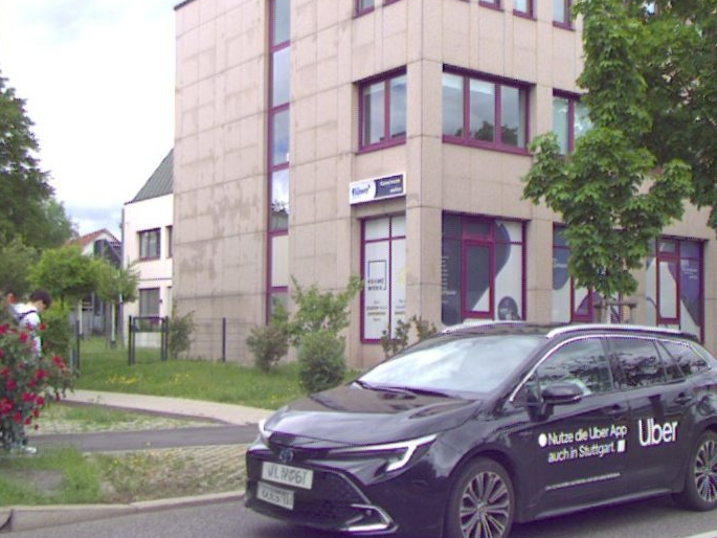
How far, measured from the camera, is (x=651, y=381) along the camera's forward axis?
25.8 feet

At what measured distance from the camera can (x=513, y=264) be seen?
2579 centimetres

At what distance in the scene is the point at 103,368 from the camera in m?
26.6

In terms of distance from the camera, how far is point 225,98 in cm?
3084

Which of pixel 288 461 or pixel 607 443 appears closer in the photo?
pixel 288 461

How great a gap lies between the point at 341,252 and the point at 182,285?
27.7ft

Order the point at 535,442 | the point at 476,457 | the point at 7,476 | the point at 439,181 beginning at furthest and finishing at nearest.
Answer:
the point at 439,181 → the point at 7,476 → the point at 535,442 → the point at 476,457

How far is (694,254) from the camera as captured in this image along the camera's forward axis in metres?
30.3

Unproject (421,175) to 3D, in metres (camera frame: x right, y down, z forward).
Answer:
(1.41, -2.04, 23.64)

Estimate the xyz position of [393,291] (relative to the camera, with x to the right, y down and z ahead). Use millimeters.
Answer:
(816, 533, 24925)

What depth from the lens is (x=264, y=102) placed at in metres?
29.1

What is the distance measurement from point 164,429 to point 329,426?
7.59 m

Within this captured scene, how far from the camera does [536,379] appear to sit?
714 centimetres

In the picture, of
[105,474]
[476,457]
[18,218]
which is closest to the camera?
[476,457]

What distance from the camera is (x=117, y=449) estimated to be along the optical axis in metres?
11.7

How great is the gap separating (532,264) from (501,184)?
6.98 feet

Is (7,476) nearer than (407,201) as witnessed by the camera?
Yes

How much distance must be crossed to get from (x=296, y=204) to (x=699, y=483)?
66.2 feet

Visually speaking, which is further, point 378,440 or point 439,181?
point 439,181

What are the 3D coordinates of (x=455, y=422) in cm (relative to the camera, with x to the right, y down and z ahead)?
(60, 92, 649)

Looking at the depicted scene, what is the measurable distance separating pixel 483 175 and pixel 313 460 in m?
18.8

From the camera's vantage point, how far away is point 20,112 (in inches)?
2242

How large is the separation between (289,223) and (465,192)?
5515 millimetres
